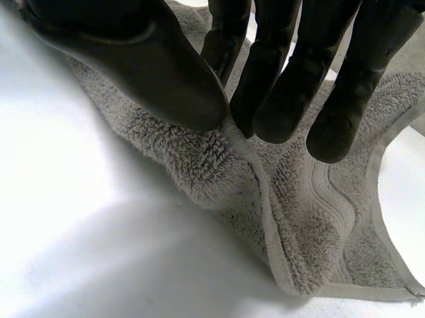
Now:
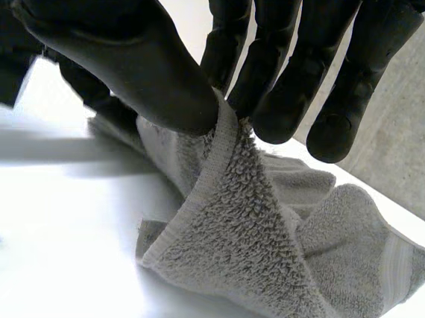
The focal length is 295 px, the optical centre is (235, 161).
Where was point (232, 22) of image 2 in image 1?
on the gripper
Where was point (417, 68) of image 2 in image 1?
out of view
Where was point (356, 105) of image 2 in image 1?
on the gripper
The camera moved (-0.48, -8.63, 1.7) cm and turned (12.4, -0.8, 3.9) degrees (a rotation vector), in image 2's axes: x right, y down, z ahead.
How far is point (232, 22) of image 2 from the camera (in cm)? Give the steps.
In image 1: it moves with the camera, so can't triangulate
Estimated depth ≈ 14.2 cm
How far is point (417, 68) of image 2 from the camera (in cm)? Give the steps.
In image 1: out of view, so can't triangulate
Estimated depth ≈ 60.1 cm
